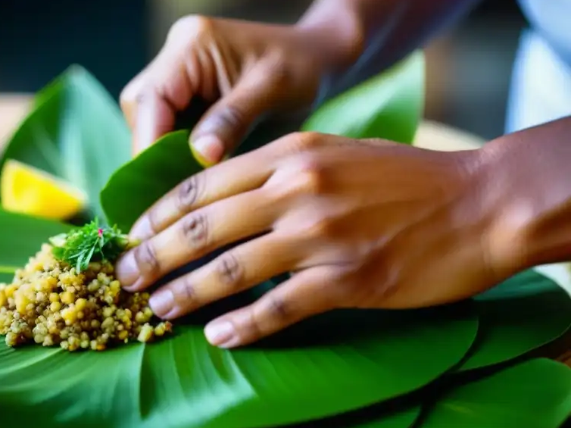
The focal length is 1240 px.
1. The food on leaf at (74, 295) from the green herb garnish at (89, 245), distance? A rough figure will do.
3 centimeters
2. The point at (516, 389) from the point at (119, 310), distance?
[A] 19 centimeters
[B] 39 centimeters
A
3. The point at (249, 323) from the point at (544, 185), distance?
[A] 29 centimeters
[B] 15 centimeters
B
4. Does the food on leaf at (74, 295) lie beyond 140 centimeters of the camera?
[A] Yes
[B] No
B
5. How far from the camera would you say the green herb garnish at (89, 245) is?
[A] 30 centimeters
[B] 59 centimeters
B
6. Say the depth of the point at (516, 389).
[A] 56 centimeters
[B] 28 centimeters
A
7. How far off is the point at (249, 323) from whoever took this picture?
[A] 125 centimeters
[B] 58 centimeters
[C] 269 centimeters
B
